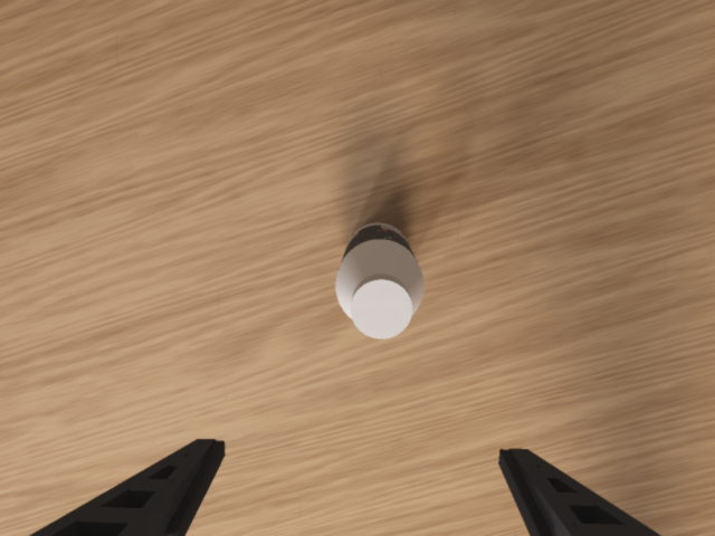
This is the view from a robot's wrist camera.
| pixel <661, 40> depth from viewpoint (cm) | 32 |
| d(pixel <35, 53>, the bottle at <380, 290>) (cm) | 33 |
| nearer of the bottle at <380, 290> and pixel <324, 356> | bottle at <380, 290> |
| distance from camera to pixel <686, 275> (cm) | 36 |
